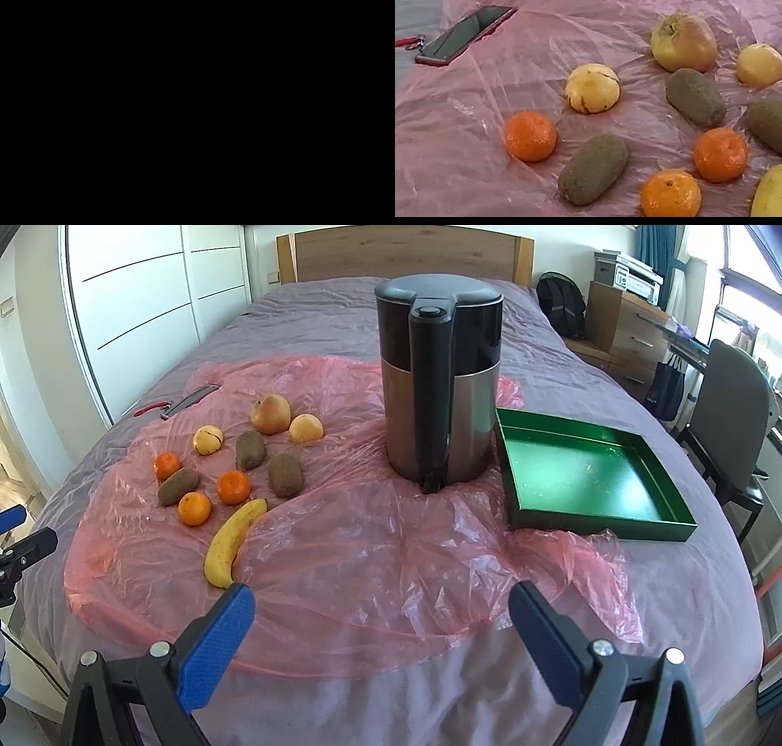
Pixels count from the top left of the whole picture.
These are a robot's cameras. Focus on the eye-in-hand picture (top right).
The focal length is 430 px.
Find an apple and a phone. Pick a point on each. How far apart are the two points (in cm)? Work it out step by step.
Apple: pixel (683, 42), depth ≈ 44.4 cm
Phone: pixel (465, 25), depth ≈ 59.7 cm
Difference across the image ≈ 32.1 cm
Depth difference = 59.7 - 44.4 = 15.3 cm
Total distance = √(difference across the image² + depth difference²) = √(32.1² + 15.3²) = 35.6 cm
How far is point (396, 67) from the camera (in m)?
0.519
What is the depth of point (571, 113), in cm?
42.0
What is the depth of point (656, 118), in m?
0.408
